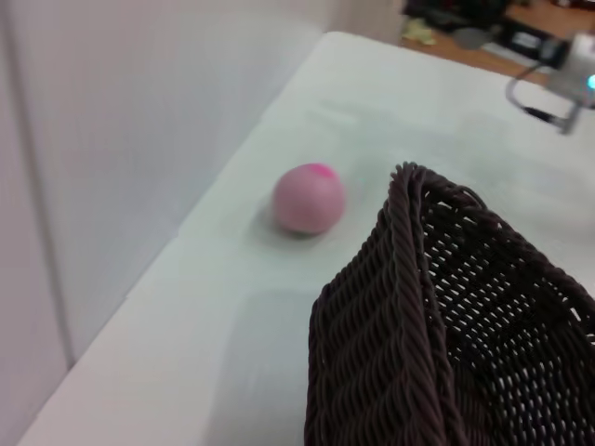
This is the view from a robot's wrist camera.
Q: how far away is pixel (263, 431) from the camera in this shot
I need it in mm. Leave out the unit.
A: 374
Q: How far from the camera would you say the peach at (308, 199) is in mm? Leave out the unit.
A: 478
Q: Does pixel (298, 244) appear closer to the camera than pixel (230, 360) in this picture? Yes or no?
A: No
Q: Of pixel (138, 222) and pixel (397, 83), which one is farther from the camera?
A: pixel (397, 83)
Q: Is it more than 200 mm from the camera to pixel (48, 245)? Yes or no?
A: Yes
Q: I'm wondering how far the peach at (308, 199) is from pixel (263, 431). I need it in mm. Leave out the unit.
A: 192
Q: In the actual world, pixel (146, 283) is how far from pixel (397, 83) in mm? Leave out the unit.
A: 445
